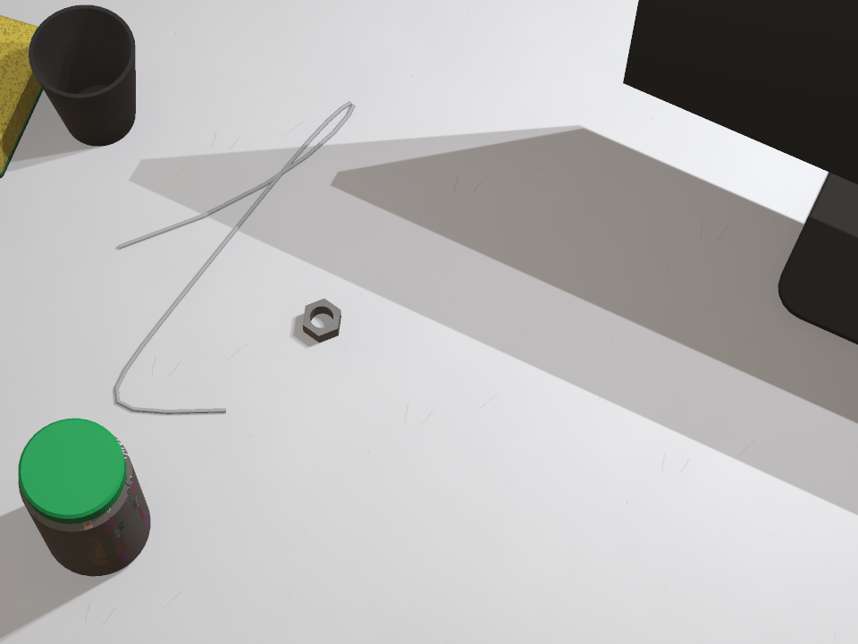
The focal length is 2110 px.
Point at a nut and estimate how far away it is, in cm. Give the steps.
Pixel: (317, 309)
Opposite edges: (318, 341), (325, 299)
Size in the image = √((325 − 318)² + (341 − 299)²) = 43 px
Actual size ≈ 3.2 cm
Distance from the camera = focal length × actual size ÷ size in the image = 2110 × 3.2 ÷ 43 = 157.0 cm
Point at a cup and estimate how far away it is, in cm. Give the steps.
Pixel: (86, 66)
Opposite edges: (35, 75), (135, 75)
Size in the image = 135 − 35 = 100 px
Actual size ≈ 7.3 cm
Distance from the camera = focal length × actual size ÷ size in the image = 2110 × 7.3 ÷ 100 = 154.0 cm
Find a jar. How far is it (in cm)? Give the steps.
Pixel: (84, 496)
Opposite edges: (35, 522), (134, 472)
Size in the image = √((134 − 35)² + (522 − 472)²) = 111 px
Actual size ≈ 7.0 cm
Distance from the camera = focal length × actual size ÷ size in the image = 2110 × 7.0 ÷ 111 = 133.1 cm
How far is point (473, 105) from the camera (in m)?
1.598
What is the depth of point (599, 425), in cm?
150.0
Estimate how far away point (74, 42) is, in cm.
154.8
